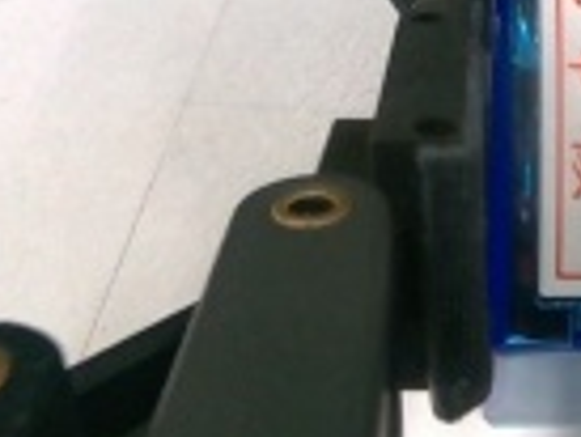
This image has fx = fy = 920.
Operator: Is the spot at (477,176) more in the foreground than the spot at (163,273)? Write 1 for yes and 0 for no.
Robot: 1
Operator: What's the depth to the spot at (472,210)? Tell me briefly.
Robot: About 0.084 metres from the camera.
Operator: depth of the spot at (226,103)
Tell me briefly.
Robot: 0.324 metres or so.
Operator: How far from the camera would you say the spot at (286,286) is? Tell me briefly.
Robot: Around 0.072 metres.
Operator: How far away from the viewer does the spot at (282,201) sit? Answer in a sentence.
Robot: That's 0.082 metres.
Operator: What's the depth to the spot at (6,142)? Answer in a sentence.
Robot: I'd say 0.325 metres.
Operator: Measure the spot at (472,210) to the spot at (6,142), straight line. Answer in a sentence.
Robot: It comes to 0.264 metres.
